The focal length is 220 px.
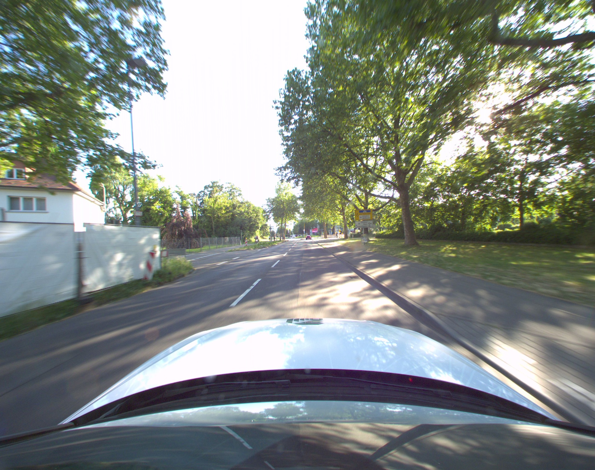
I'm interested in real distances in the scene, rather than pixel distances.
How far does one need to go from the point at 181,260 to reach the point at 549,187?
96.7 ft

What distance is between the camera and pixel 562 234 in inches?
556

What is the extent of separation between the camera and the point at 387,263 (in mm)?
10459

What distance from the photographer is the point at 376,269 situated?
8.62 m

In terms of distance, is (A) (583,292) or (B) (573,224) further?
(B) (573,224)

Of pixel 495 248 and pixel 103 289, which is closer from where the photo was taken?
pixel 103 289

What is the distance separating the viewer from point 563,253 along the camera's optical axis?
34.5 ft

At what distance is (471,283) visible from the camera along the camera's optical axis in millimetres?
5846

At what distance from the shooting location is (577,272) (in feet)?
20.5

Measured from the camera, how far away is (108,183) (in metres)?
51.7

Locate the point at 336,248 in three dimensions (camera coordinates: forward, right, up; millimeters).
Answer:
(22631, 3518, -1523)

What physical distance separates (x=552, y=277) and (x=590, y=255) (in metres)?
6.83

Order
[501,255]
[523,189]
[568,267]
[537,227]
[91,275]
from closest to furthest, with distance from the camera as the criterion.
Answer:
[91,275] < [568,267] < [501,255] < [537,227] < [523,189]

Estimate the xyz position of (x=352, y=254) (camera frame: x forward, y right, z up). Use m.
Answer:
(15.31, 3.49, -1.44)

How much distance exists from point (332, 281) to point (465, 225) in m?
27.3

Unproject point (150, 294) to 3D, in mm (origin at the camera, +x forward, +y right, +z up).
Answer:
(6338, -4293, -1704)

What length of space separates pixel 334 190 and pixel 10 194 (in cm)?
3404

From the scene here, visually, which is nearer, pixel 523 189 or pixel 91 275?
pixel 91 275

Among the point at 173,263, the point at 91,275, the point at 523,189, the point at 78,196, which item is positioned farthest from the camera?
the point at 78,196

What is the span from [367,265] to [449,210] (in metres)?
27.3

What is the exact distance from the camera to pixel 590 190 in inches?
506

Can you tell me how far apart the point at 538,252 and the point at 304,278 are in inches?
518

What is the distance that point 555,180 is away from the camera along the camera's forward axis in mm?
17061
